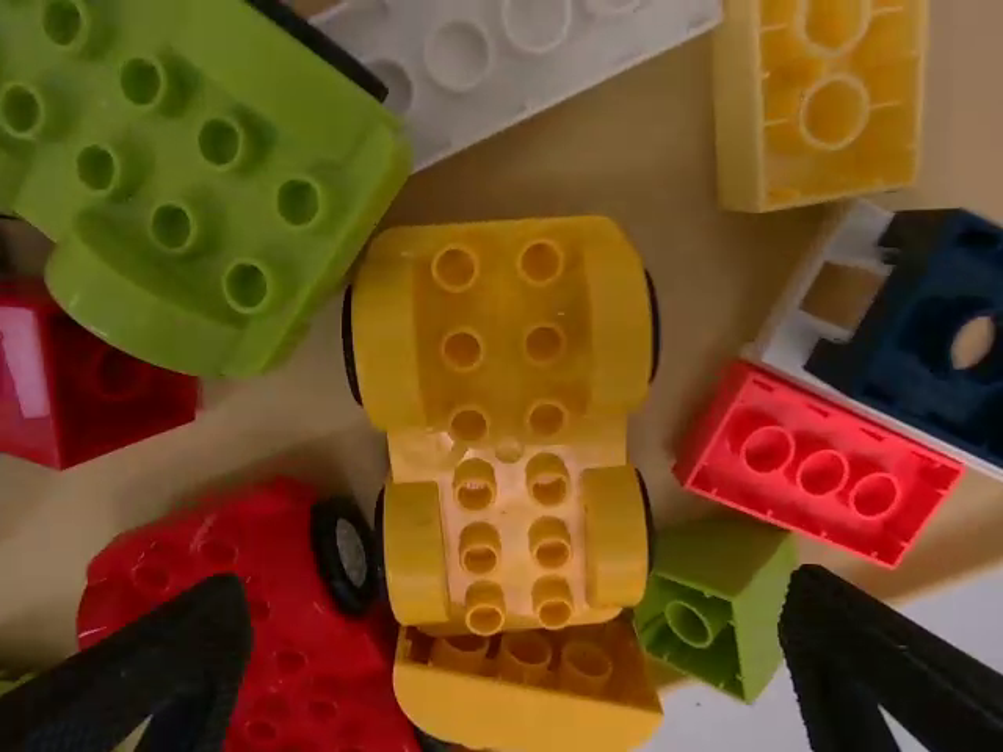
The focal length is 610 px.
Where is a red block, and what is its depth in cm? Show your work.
Pixel: (818, 461)
Opposite edges: (704, 416), (926, 526)
Apparent size = sqrt((926 - 704)^2 + (526 - 416)^2) = 248 px
Actual size ≈ 6.2 cm
Depth = focal length * actual size / apparent size = 610 * 6.2 / 248 = 15.2 cm
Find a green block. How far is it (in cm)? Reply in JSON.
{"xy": [713, 602], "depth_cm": 14.8}
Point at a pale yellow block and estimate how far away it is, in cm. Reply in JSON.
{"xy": [823, 102], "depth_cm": 11.8}
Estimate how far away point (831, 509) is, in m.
0.153
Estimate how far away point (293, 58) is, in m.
0.094
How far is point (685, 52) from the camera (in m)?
0.130
